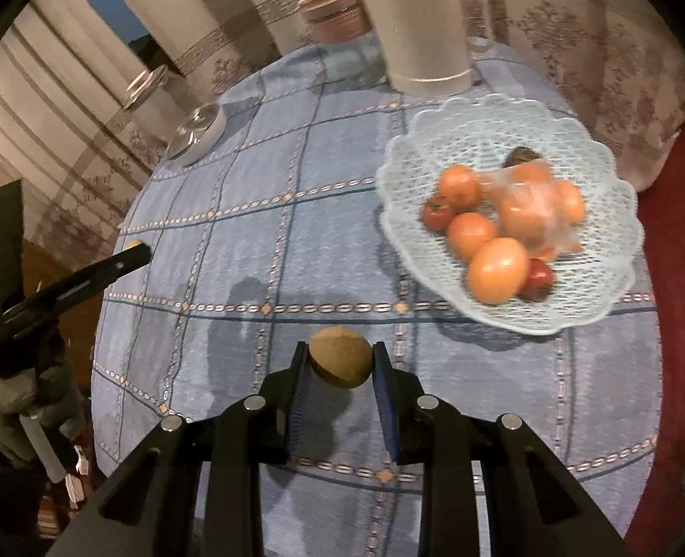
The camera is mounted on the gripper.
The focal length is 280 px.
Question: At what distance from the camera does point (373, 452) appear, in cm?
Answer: Approximately 17.3 centimeters.

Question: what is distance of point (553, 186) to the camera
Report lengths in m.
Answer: Approximately 0.147 meters.

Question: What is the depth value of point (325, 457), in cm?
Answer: Approximately 18.1 centimeters.

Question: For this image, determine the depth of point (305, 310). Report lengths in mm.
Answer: Approximately 240 millimeters.

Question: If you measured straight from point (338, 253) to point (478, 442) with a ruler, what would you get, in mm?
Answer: Approximately 205 millimeters.

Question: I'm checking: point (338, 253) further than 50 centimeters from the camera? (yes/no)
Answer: No.

